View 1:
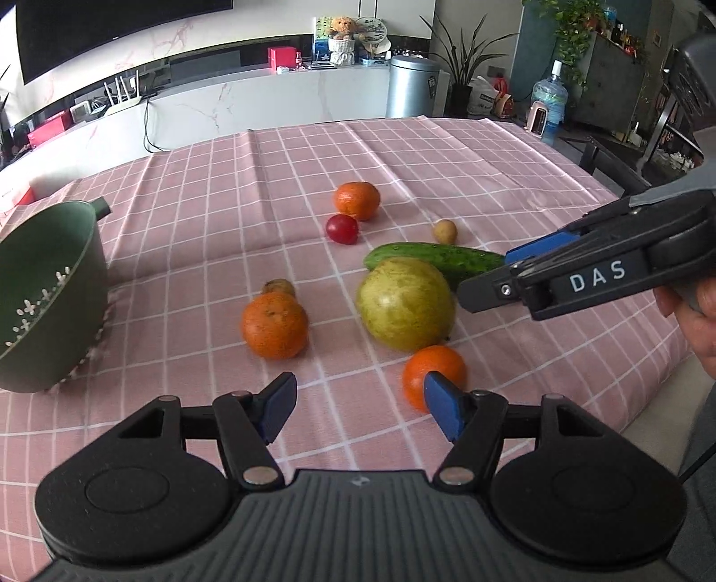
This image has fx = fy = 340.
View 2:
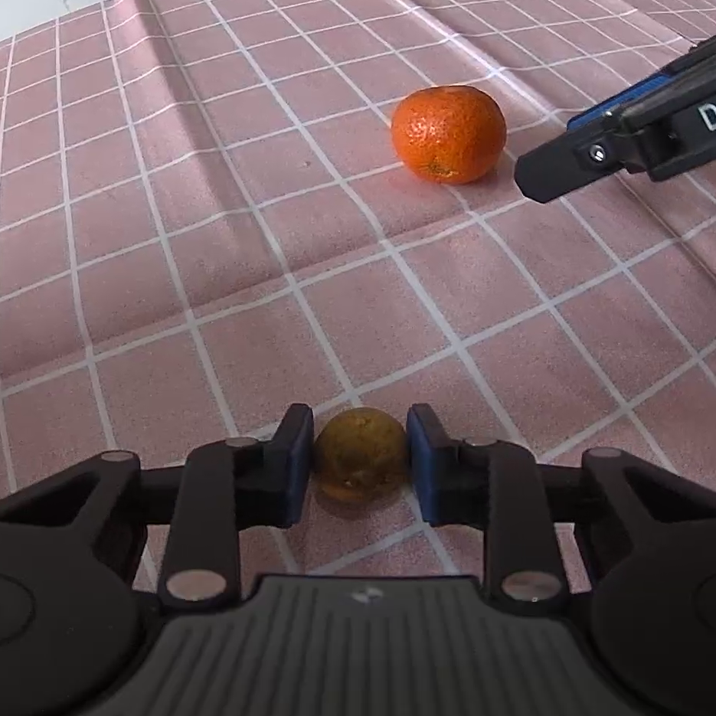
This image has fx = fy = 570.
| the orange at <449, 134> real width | 4.7 cm. |
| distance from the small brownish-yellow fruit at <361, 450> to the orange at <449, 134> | 12.7 cm. |
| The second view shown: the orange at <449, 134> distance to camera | 21.2 cm. |
